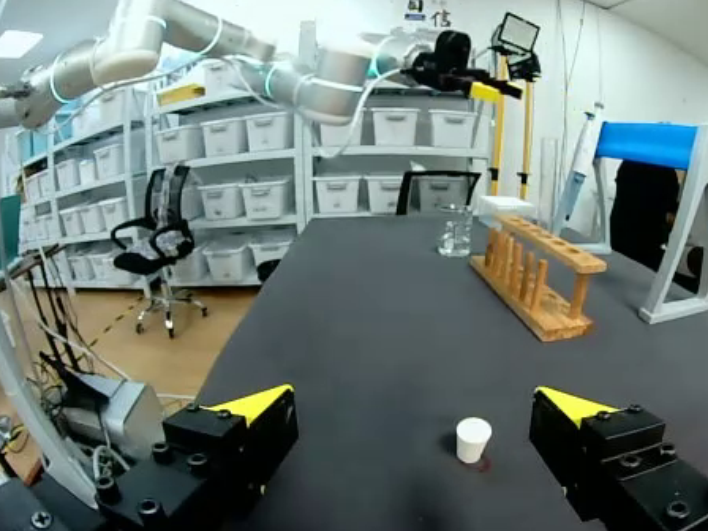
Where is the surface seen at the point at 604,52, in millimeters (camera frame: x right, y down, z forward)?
(2147, -2018, 1929)

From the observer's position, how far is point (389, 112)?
1840mm

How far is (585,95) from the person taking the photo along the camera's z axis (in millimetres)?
2106

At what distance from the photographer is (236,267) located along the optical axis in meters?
2.17

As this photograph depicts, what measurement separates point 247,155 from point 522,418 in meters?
2.10

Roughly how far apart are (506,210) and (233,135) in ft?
5.95

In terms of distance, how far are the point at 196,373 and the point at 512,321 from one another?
5.070 ft

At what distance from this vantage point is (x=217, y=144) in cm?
195.4

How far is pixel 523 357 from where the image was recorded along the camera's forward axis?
0.27m

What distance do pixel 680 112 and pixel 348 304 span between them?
411.5cm

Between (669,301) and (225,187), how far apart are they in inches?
85.84

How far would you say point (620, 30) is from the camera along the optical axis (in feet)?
5.91

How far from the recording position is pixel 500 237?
421 mm

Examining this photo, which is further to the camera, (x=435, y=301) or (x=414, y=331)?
(x=435, y=301)

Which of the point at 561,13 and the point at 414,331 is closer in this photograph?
the point at 414,331

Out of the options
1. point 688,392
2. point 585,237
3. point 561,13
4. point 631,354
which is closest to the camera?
point 688,392

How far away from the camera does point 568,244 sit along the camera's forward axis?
32.6 centimetres

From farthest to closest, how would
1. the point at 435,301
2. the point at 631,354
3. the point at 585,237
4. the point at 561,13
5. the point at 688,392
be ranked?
the point at 561,13 → the point at 585,237 → the point at 435,301 → the point at 631,354 → the point at 688,392

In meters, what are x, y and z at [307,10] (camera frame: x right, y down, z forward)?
(-0.477, -1.999, 2.063)

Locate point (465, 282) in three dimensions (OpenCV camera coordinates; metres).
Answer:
(0.157, 0.023, 0.453)

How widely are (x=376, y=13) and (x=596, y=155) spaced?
2.39 metres

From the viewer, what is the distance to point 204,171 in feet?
7.89

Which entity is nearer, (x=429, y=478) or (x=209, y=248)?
(x=429, y=478)
